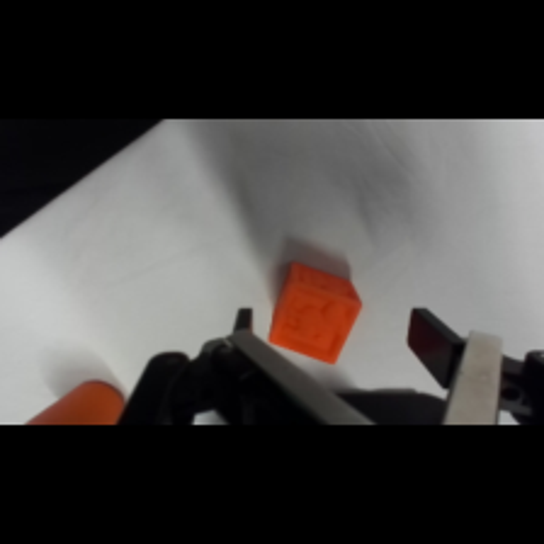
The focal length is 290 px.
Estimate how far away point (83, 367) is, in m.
0.308
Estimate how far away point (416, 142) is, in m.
0.222
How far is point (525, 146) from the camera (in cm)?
21.6
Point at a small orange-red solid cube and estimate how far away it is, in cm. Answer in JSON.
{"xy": [316, 312], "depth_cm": 21.2}
